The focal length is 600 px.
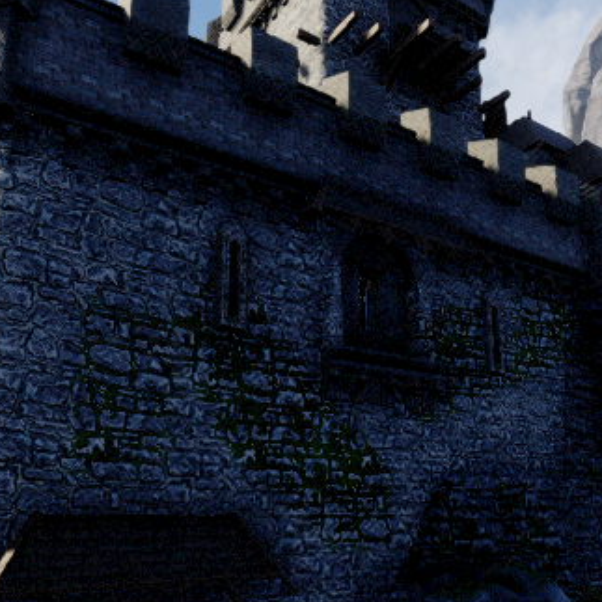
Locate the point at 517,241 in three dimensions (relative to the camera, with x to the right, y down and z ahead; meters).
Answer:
(7.13, -1.83, 20.63)

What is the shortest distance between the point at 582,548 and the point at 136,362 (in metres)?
15.2

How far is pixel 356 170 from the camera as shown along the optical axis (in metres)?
17.3

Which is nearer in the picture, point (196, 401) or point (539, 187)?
point (196, 401)

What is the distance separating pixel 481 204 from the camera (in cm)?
2006

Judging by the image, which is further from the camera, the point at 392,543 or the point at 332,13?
the point at 332,13

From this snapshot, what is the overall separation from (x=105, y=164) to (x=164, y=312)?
11.4 feet

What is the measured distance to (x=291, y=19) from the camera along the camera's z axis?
2980 centimetres

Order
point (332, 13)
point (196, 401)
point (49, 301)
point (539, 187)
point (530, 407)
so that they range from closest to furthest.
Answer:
point (49, 301), point (196, 401), point (530, 407), point (539, 187), point (332, 13)

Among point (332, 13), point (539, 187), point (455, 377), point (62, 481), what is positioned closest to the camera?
point (62, 481)

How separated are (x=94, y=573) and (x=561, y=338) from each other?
1745 cm

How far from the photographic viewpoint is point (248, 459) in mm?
13432

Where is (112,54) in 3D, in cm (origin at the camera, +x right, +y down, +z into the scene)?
(-421, -533, 1396)

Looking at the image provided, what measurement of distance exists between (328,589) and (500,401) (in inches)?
333

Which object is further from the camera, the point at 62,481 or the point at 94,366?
the point at 94,366

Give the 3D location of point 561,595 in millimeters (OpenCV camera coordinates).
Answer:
(6457, 7332, 14181)

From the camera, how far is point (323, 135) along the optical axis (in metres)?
16.9

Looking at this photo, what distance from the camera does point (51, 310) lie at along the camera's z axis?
11.9 metres

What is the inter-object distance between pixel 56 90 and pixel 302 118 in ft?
20.8

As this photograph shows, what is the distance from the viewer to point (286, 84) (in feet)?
52.3

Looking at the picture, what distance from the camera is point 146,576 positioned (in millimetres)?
10750

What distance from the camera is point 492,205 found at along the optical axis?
20375 mm

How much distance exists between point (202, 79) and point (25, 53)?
4022 mm
